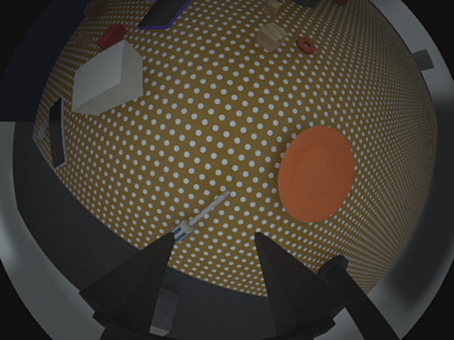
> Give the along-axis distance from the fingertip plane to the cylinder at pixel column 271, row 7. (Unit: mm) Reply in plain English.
The gripper's remaining advance to be level with the cylinder at pixel column 271, row 7 is 59 millimeters.
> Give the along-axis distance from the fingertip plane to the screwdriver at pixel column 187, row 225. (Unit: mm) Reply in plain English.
The gripper's remaining advance to be level with the screwdriver at pixel column 187, row 225 is 59 millimeters.
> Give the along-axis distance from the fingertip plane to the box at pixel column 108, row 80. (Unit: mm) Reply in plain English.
The gripper's remaining advance to be level with the box at pixel column 108, row 80 is 19 millimeters.
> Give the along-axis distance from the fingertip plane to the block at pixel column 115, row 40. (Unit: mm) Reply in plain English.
The gripper's remaining advance to be level with the block at pixel column 115, row 40 is 72 millimeters.
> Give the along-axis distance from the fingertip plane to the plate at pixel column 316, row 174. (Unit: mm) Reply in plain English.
The gripper's remaining advance to be level with the plate at pixel column 316, row 174 is 73 millimeters.
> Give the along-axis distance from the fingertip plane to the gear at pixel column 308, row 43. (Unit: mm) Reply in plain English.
The gripper's remaining advance to be level with the gear at pixel column 308, row 43 is 74 millimeters.
